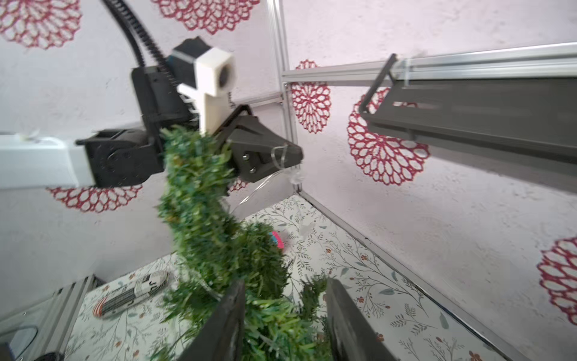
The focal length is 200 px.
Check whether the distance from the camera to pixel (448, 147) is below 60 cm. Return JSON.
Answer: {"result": true}
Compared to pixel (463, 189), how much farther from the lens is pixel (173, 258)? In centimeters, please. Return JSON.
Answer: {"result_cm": 27.4}
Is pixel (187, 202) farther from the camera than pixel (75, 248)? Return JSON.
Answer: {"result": false}
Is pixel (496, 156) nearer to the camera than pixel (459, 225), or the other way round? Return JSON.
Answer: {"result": "pixel (496, 156)"}
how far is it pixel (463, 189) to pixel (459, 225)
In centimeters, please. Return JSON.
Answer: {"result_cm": 7.0}
